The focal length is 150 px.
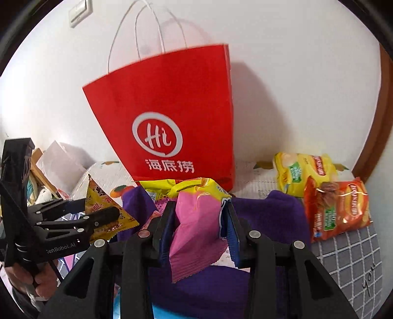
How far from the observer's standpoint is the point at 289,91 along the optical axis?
242mm

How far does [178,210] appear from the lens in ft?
0.322

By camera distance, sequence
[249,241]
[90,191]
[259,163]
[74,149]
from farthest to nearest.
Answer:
[74,149] → [259,163] → [90,191] → [249,241]

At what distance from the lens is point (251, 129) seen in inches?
12.63

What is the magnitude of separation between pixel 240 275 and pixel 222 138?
211 mm

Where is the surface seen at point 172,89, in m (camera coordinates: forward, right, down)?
(0.164, -0.032, -0.093)

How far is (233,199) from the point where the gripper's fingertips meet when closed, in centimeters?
14.6

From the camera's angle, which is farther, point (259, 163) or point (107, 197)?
point (259, 163)

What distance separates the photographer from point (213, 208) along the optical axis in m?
0.095

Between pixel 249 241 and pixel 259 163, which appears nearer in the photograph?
pixel 249 241

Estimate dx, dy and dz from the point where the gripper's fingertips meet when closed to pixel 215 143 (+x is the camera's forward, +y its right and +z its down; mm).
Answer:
(86, 22, -70)

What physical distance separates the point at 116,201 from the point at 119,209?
7.97 inches

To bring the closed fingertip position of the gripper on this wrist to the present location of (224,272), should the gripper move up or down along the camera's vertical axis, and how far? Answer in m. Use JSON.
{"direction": "down", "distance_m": 0.128}

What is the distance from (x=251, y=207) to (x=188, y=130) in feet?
0.558

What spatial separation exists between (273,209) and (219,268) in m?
0.136

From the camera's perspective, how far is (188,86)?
16.0cm

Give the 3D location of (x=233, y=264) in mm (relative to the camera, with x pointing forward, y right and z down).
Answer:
(193, 52, 149)

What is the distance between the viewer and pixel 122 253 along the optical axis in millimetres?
61

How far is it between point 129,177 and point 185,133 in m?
0.271

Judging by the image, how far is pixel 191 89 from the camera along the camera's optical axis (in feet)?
0.532

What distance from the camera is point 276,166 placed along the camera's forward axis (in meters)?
0.307

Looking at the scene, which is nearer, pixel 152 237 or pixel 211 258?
pixel 152 237

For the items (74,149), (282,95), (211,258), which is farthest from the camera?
(74,149)

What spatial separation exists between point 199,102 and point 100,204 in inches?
6.85

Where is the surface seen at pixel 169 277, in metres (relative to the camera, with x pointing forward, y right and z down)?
(0.195, -0.048, 0.181)

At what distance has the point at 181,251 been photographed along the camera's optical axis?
7.7 centimetres

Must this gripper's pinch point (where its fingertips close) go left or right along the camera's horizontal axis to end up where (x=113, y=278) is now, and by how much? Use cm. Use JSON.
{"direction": "left", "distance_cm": 4.6}
